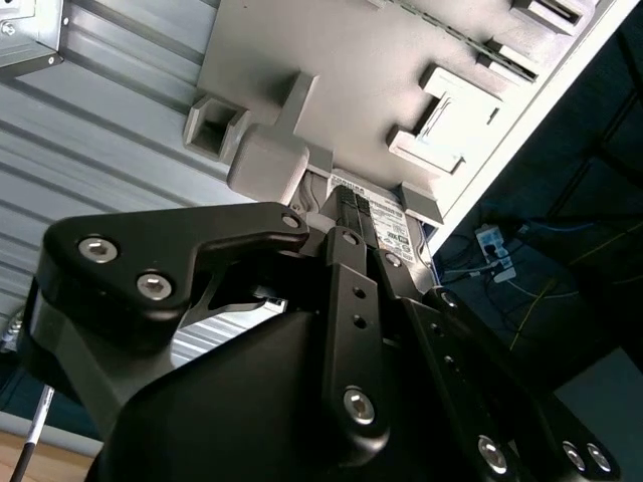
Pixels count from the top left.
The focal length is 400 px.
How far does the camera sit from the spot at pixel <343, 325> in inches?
about 3.2in

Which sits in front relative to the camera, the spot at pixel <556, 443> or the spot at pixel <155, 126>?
the spot at pixel <556, 443>

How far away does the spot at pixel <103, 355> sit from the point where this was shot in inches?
about 2.6in

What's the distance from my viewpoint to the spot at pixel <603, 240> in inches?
about 50.6in

